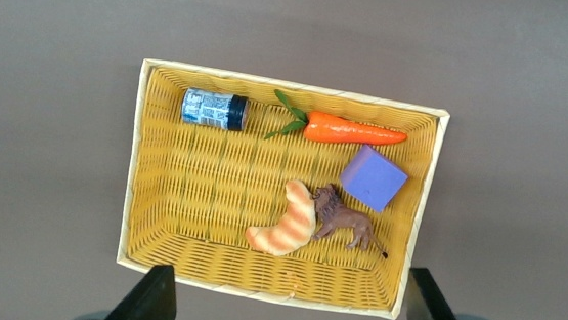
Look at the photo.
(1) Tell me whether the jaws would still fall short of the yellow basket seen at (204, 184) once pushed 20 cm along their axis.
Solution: yep
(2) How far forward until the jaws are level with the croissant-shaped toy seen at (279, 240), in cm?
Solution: 37.1
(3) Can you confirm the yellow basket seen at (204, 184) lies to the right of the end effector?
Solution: nope
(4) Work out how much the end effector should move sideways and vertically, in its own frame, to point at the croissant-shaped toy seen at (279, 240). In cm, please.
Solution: 4.4 to the left, then 13.4 down
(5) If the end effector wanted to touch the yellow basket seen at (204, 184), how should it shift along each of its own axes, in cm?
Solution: 15.6 to the left, then 6.3 down, then 40.6 forward
